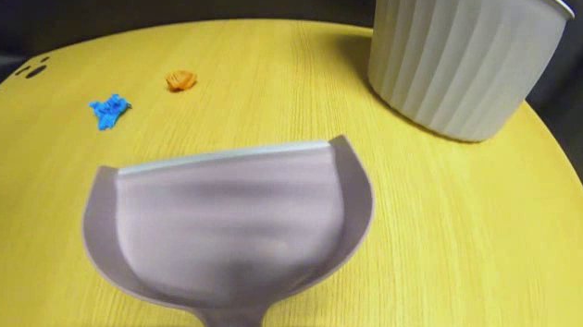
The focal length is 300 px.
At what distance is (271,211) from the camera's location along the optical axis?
20.9cm

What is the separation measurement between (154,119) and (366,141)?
21.7 centimetres

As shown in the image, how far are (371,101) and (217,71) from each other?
19.1 centimetres

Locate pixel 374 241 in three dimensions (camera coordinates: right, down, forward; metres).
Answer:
(0.061, 0.061, 0.200)

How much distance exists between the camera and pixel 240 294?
6.43 inches

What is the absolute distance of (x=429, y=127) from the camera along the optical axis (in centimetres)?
28.9

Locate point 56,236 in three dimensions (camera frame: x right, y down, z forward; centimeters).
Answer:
(-19.9, 6.0, 18.6)

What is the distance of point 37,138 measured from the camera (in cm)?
27.5

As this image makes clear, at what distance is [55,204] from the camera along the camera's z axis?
0.684 feet

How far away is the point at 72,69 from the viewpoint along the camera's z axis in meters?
0.40

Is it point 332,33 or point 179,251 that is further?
point 332,33

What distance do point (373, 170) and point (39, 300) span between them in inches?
12.09

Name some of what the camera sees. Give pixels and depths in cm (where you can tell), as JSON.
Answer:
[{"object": "crumpled blue scrap", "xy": [108, 110], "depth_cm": 28.3}, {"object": "crumpled orange scrap", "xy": [180, 79], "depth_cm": 31.5}, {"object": "white ribbed paper-cup garbage bin", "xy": [457, 34]}, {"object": "pale lilac plastic dustpan", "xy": [230, 224], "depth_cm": 20.0}]

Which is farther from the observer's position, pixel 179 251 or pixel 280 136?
pixel 280 136

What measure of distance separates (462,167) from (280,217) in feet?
0.64

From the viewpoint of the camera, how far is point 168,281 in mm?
167

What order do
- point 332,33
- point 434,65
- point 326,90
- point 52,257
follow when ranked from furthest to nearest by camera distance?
point 332,33 > point 326,90 > point 434,65 > point 52,257

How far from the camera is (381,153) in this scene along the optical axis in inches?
10.43
